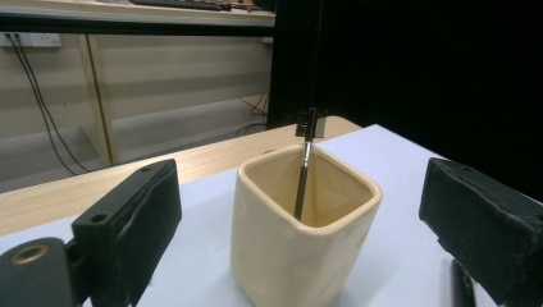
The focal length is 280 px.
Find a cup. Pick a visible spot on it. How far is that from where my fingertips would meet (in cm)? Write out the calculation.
Where the fingertips would meet: pixel (297, 169), depth ≈ 11.2 cm
Cup: pixel (292, 255), depth ≈ 15.7 cm
Ahead = object depth − fingertip depth = 15.7 − 11.2 = 4.5 cm
Right of the fingertips ≈ 0.2 cm
Down from the fingertips ≈ 5.1 cm
Total distance = √(ahead² + right² + down²) = √(4.5² + 0.2² + 5.1²) = 6.8 cm
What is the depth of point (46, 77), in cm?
104.8
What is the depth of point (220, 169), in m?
0.40
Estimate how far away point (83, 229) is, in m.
0.06
